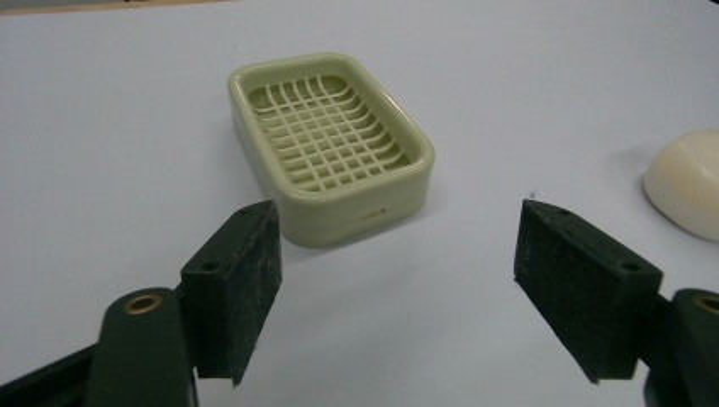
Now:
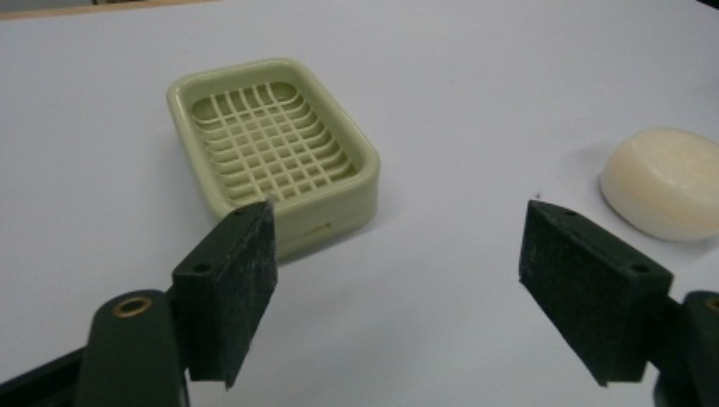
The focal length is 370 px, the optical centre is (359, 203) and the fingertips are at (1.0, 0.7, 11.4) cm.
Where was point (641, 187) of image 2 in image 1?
[689, 186]
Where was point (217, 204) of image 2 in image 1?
[283, 185]
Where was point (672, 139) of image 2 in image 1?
out of view
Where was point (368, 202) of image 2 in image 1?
[421, 190]
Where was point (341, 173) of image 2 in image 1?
[394, 162]
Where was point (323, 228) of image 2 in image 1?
[378, 213]
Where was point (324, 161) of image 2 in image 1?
[377, 151]
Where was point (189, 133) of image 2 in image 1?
[250, 118]
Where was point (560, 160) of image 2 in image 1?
[602, 161]
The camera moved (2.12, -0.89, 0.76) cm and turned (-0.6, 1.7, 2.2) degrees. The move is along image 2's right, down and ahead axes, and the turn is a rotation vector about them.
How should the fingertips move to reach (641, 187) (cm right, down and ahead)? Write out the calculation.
Same point in image 1: (689, 186)
Lens distortion: small
Without the rotation = (689, 186) rotated by (0.6, -1.7, -2.2) degrees = (669, 170)
Shift in x = 669 - 641 = 28 px
Pixels from centre = 669 - 359 = 310 px
Depth = (focal length * move right - pixels from centre * move ahead) / shift = (370 * 2.12 - 310 * 0.76) / 28 = (784.4 - 235.6) / 28 = 548.8 / 28 = 19.6 cm
Right of the camera ~ 15.1 cm
Down from the camera ~ -0.9 cm
From the fingertips = (right, down, depth) - fingertips = (15.1, -0.9, 19.6) - (1.0, 0.7, 11.4) = (14.1, -1.6, 8.2) cm
Would closing now pinch that exact spot? no
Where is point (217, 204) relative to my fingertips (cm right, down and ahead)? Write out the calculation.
Same point in image 1: (283, 185)
Lens distortion: small
Without the rotation = (283, 185) rotated by (0.6, -1.7, -2.2) degrees = (271, 184)
Shift in x = 271 - 217 = 54 px
Pixels from centre = 271 - 359 = -88 px
Depth = (focal length * move right - pixels from centre * move ahead) / shift = (370 * 2.12 - (-88) * 0.76) / 54 = (784.4 - (-66.88)) / 54 = 851.28 / 54 = 15.8 cm
Right of the camera = (x - centre x) * depth / focal length = (217 - 359) * 15.8 / 370 = -6.1 cm
Down from the camera = (y - centre y) * depth / focal length = (204 - 203) * 15.8 / 370 = 0.0 cm
From the fingertips = (right, down, depth) - fingertips = (-6.1, 0.0, 15.8) - (1.0, 0.7, 11.4) = (-7.1, -0.7, 4.4) cm
Would closing now pinch that exact spot? no
